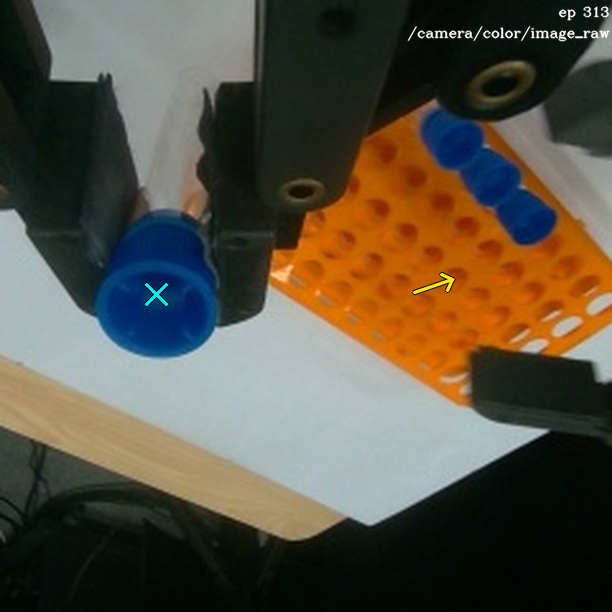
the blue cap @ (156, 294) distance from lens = 9.2 cm
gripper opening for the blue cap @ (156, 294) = 1.8 cm
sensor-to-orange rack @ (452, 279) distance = 30.6 cm
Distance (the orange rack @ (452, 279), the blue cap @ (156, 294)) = 25.4 cm
